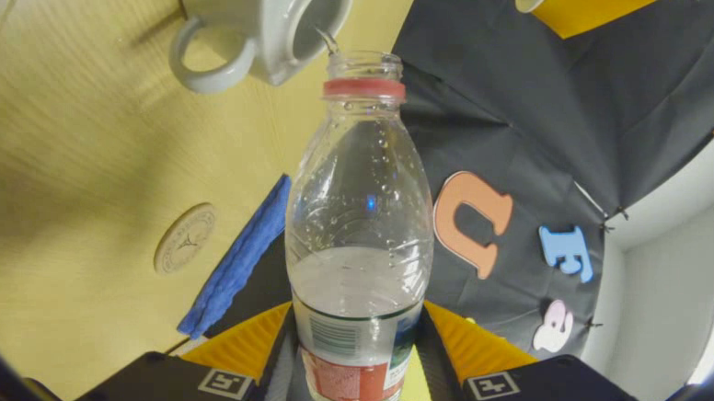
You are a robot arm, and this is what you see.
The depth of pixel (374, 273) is 9.9cm.
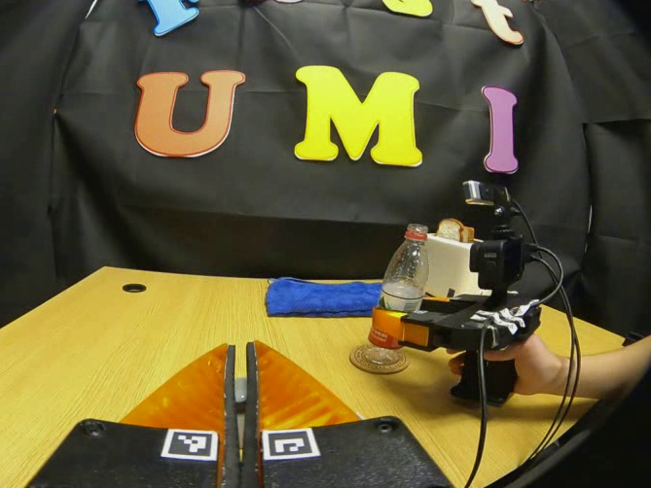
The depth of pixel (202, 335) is 43.8cm.
